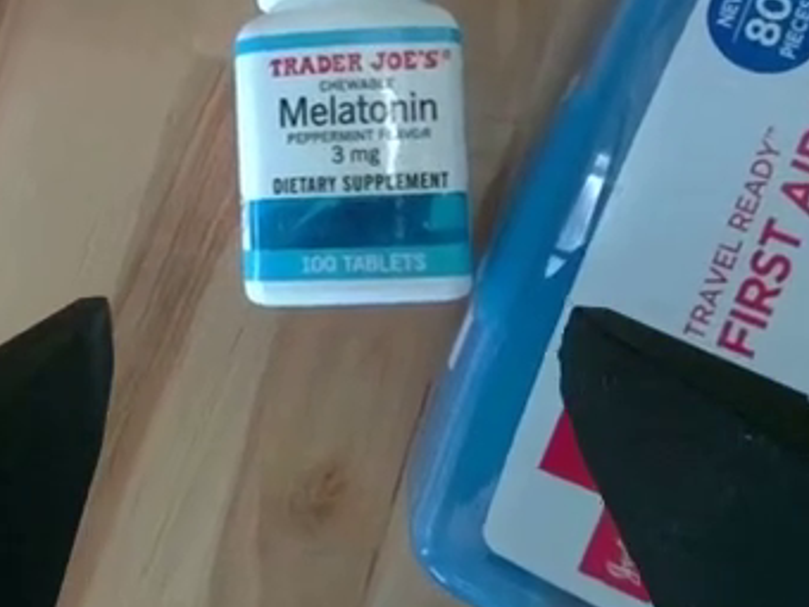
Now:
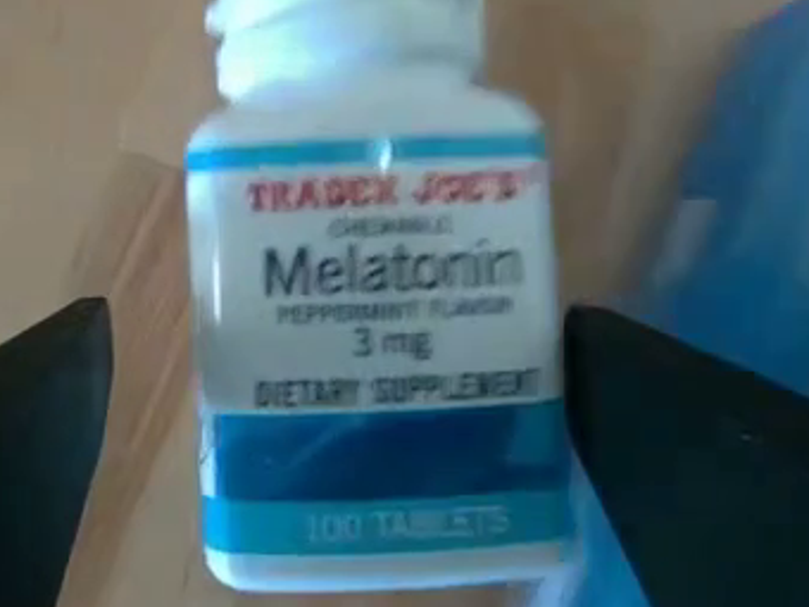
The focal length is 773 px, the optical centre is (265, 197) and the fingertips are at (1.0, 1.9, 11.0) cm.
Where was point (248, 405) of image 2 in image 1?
[269, 192]
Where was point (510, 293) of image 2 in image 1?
[430, 125]
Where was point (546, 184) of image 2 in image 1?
[459, 59]
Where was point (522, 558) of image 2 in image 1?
[434, 286]
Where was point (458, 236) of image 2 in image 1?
[398, 90]
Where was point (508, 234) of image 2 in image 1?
[430, 89]
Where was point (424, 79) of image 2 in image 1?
out of view
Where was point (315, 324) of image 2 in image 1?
[310, 144]
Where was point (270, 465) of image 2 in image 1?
[281, 228]
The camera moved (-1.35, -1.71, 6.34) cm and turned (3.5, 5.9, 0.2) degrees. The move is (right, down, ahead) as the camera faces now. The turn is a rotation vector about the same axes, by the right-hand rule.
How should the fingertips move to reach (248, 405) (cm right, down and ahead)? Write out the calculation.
In image 1: (269, 192)
Lens distortion: small
With the camera's turn undone = (269, 192) rotated by (-3.5, -5.9, -0.2) degrees = (189, 240)
Disparity in y = 240 - 405 = -165 px
Pixels from centre = 240 - 197 = 43 px
Depth = (focal length * move down - pixels from centre * move ahead) / disparity = (773 * (-1.71) - 43 * 6.34) / (-165) = (-1321.83 - 272.62) / (-165) = -1594.45 / (-165) = 9.7 cm
Right of the camera = (x - centre x) * depth / focal length = (248 - 265) * 9.7 / 773 = -0.2 cm
Down from the camera = (y - centre y) * depth / focal length = (405 - 197) * 9.7 / 773 = 2.6 cm
Offset = (right, down, depth) - fingertips = (-0.2, 2.6, 9.7) - (1.0, 1.9, 11.0) = (-1.2, 0.7, -1.3) cm
Between the fingers? yes
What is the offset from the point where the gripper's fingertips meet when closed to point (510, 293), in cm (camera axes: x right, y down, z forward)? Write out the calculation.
In image 1: (430, 125)
Lens distortion: small
With the camera's turn undone = (430, 125) rotated by (-3.5, -5.9, -0.2) degrees = (348, 173)
Disparity in x = 348 - 510 = -162 px
Pixels from centre = 348 - 265 = 83 px
Depth = (focal length * move right - pixels from centre * move ahead) / disparity = (773 * (-1.35) - 83 * 6.34) / (-162) = (-1043.55 - 526.22) / (-162) = -1569.77 / (-162) = 9.7 cm
Right of the camera = (x - centre x) * depth / focal length = (510 - 265) * 9.7 / 773 = 3.1 cm
Down from the camera = (y - centre y) * depth / focal length = (293 - 197) * 9.7 / 773 = 1.2 cm
Offset = (right, down, depth) - fingertips = (3.1, 1.2, 9.7) - (1.0, 1.9, 11.0) = (2.1, -0.7, -1.3) cm
Between the fingers? maybe
